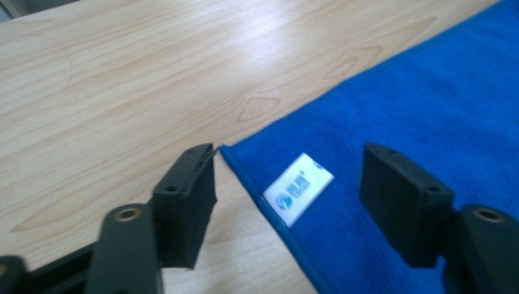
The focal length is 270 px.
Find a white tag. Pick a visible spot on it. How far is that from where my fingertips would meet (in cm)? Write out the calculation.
Where the fingertips would meet: at (282, 164), depth: about 11.4 cm
White tag: at (290, 194), depth: about 14.1 cm
Forward = object depth - fingertip depth = 14.1 - 11.4 = 2.7 cm
Right of the fingertips: about 0.7 cm
Down from the fingertips: about 1.7 cm
Total distance = sqrt(forward^2 + right^2 + down^2) = sqrt(2.7^2 + 0.7^2 + 1.7^2) = 3.3 cm
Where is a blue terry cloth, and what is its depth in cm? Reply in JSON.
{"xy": [430, 105], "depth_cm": 17.2}
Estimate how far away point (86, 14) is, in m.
0.22
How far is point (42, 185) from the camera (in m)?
0.14
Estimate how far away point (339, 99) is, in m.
0.17
